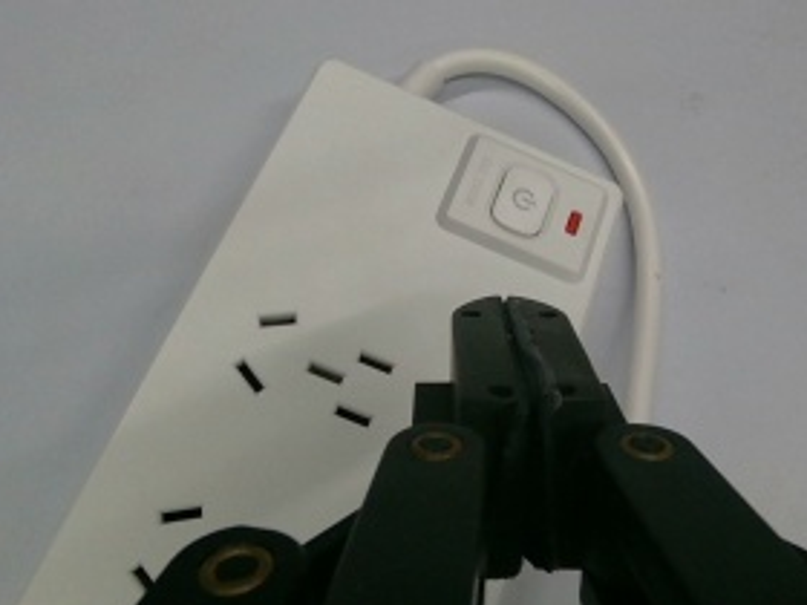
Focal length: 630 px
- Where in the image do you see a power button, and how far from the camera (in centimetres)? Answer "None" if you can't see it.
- (x=520, y=200), 15.5 centimetres
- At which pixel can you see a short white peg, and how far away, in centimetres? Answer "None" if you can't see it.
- None
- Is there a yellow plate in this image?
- no
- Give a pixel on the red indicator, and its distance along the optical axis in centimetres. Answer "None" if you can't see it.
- (x=574, y=223), 15.7 centimetres
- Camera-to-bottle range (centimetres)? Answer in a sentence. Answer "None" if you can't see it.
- None
